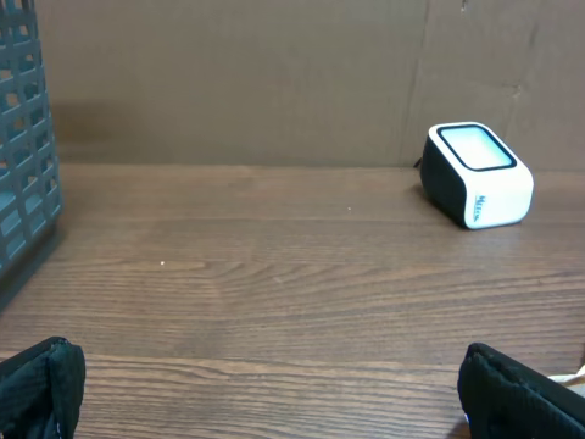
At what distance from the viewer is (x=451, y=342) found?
12.56 inches

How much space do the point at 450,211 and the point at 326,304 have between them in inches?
8.95

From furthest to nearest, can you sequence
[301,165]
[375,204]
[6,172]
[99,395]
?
[301,165], [375,204], [6,172], [99,395]

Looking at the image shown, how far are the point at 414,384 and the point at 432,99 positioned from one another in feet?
1.41

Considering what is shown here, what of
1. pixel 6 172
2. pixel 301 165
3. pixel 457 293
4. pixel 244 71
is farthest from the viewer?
pixel 301 165

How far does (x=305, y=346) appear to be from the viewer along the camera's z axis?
1.015ft

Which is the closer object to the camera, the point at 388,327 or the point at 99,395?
the point at 99,395

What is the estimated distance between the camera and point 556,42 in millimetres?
539

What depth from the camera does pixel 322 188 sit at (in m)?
0.55

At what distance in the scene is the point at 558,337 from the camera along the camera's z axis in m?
0.33

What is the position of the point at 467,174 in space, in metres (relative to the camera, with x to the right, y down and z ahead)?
(0.193, -0.049, 0.451)

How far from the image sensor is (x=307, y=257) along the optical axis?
411mm

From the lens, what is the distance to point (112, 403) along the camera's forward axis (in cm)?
25.9

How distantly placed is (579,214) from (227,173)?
463mm

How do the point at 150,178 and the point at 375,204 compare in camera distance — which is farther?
the point at 150,178

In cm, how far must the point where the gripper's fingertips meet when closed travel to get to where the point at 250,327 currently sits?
23.8

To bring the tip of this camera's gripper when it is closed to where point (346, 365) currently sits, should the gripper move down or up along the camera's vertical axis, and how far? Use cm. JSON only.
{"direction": "down", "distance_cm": 7.4}

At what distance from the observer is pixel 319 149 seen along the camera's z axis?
621 mm

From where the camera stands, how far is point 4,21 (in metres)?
0.29

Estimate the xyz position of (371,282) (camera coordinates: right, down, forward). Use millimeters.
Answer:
(74, 60, 381)

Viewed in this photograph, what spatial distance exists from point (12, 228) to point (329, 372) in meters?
0.29

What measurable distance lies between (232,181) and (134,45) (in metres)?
0.24

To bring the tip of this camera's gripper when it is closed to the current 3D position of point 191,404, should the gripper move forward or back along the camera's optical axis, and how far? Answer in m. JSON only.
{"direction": "forward", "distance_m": 0.167}

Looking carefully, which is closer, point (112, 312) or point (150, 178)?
point (112, 312)

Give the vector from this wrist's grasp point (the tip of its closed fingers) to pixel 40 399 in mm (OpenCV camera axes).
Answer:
(-46, 4, -16)

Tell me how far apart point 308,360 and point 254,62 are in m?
0.42

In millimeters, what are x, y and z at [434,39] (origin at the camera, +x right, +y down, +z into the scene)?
(189, -240, 539)
